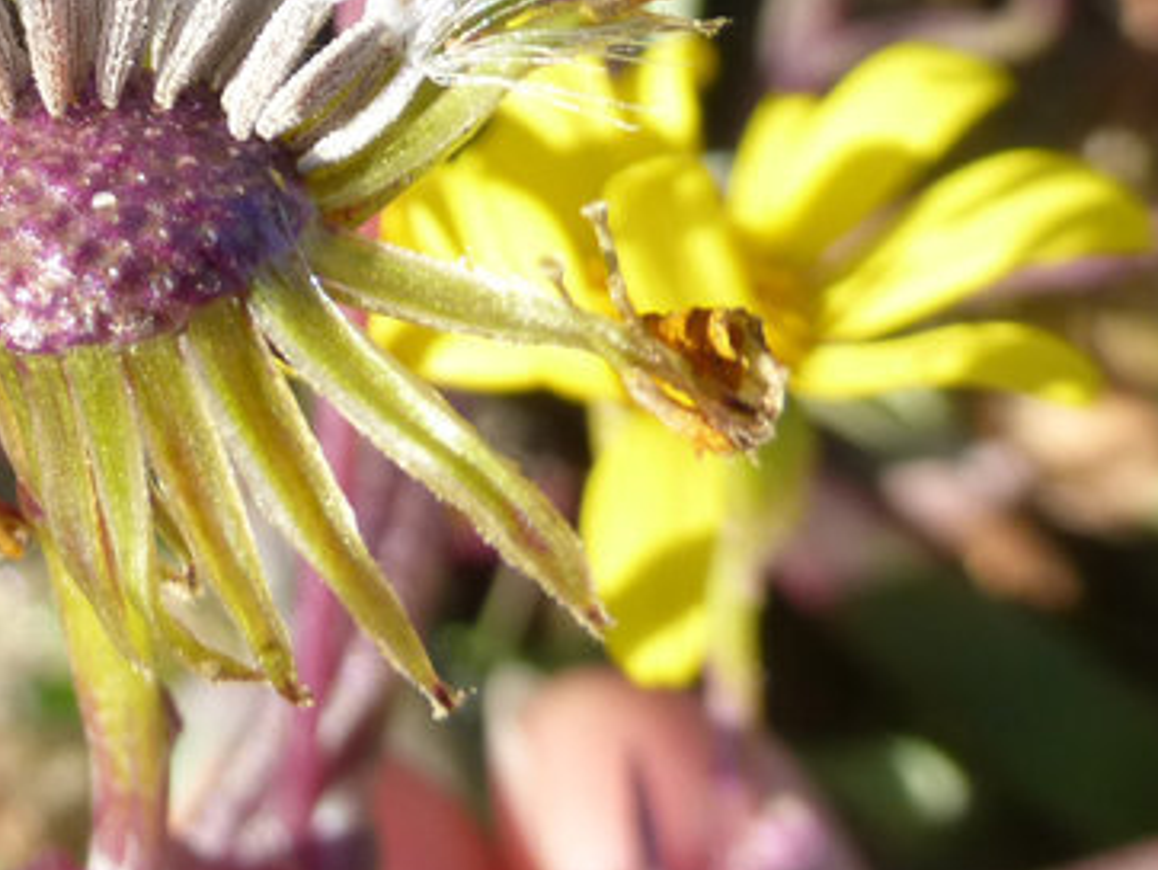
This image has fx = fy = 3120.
Find the depth of the dried flower head at (145, 87). [inches] Format: JSON
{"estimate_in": 2.9}
Distance of the dried flower head at (145, 87) relative to the yellow flower at (778, 263)? [inches] Format: JSON
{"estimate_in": 0.8}
Along the viewing direction, how far away is the yellow flower at (778, 263)? [inches] Format: JSON
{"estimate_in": 3.3}
distance camera the flower center disc at (91, 222)
[inches] Format: JSON
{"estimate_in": 2.8}
